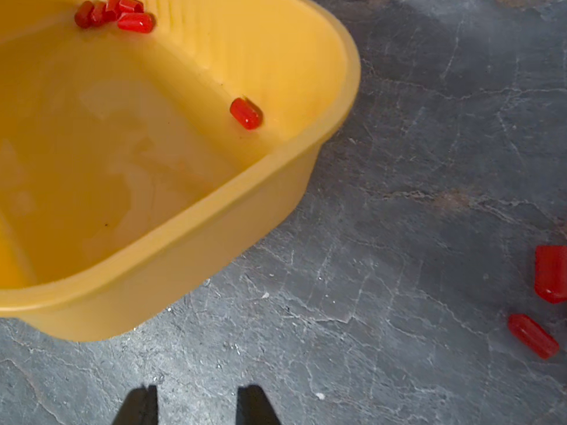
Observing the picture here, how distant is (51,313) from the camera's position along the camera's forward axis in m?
0.104

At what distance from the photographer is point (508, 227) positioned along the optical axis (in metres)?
0.212

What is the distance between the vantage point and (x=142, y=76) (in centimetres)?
23.8

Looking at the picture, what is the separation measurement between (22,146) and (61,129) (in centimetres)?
2.5

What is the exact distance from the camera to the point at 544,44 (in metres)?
0.220

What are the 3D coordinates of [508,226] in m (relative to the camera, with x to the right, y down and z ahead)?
(0.101, 0.005, 0.212)

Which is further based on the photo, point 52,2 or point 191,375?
point 52,2

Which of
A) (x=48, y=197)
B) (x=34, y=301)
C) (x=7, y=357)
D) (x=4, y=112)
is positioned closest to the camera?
(x=34, y=301)

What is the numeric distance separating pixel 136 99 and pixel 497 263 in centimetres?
20.8

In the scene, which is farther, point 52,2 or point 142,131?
point 52,2

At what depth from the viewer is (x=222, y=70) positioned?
0.230 m

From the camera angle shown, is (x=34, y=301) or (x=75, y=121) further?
(x=75, y=121)

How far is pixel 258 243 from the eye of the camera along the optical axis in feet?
0.744

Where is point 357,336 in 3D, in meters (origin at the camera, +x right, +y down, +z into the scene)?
(0.034, 0.058, 0.215)

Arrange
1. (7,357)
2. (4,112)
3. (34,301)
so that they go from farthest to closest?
(7,357) → (4,112) → (34,301)

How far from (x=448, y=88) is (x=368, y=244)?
85 mm

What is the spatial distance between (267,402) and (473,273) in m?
0.152

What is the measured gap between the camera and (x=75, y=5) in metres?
0.261

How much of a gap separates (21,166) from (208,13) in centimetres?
13.6

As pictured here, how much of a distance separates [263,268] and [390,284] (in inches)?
2.55

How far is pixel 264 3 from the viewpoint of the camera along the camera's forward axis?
0.582 feet

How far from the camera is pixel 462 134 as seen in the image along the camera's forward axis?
220 mm

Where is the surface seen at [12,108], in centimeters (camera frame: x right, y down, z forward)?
(-17.4, -6.3, 22.0)
